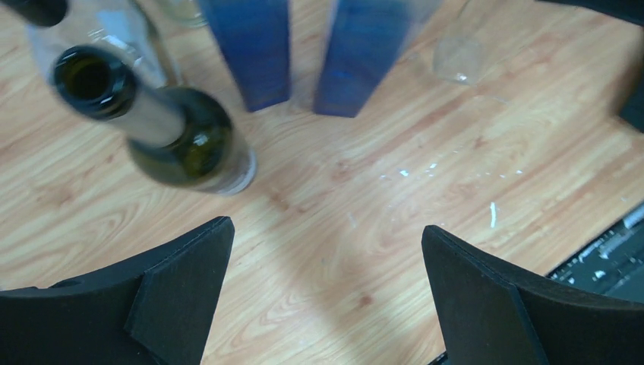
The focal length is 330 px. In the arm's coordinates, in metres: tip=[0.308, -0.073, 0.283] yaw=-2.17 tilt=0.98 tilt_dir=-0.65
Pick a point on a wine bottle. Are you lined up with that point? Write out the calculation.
Wine bottle: pixel (190, 151)
Spot straight below the gripper: (309, 222)
Gap right in the image ≈ -0.084 m
Gap up in the image ≈ 0.045 m
Image right, in the arm's axes = (cos(yaw), sin(yaw)) = (cos(-2.17), sin(-2.17)) = (-0.564, -0.826)
Image up, in the arm's axes = (-sin(yaw), cos(yaw)) = (0.826, -0.564)
Move = gap right × image right + gap up × image up = -0.084 × (-0.564, -0.826) + 0.045 × (0.826, -0.564) = (0.085, 0.044) m
Goal = tip + move = (0.308, -0.073) + (0.085, 0.044) = (0.393, -0.029) m
Distance to move = √(0.085² + 0.044²) = 0.096 m
Lined up (within 0.02 m)? 0.096 ≥ 0.02, so no
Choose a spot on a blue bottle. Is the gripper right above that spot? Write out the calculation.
Blue bottle: pixel (249, 22)
Spot straight below the gripper: (309, 222)
Gap right in the image ≈ -0.051 m
Gap up in the image ≈ 0.139 m
Image right, in the arm's axes = (cos(yaw), sin(yaw)) = (cos(-2.17), sin(-2.17)) = (-0.564, -0.826)
Image up, in the arm's axes = (-sin(yaw), cos(yaw)) = (0.826, -0.564)
Move = gap right × image right + gap up × image up = -0.051 × (-0.564, -0.826) + 0.139 × (0.826, -0.564) = (0.144, -0.036) m
Goal = tip + move = (0.308, -0.073) + (0.144, -0.036) = (0.452, -0.109) m
Distance to move = √(0.144² + (-0.036)²) = 0.148 m
Lined up (within 0.02 m)? 0.148 ≥ 0.02, so no
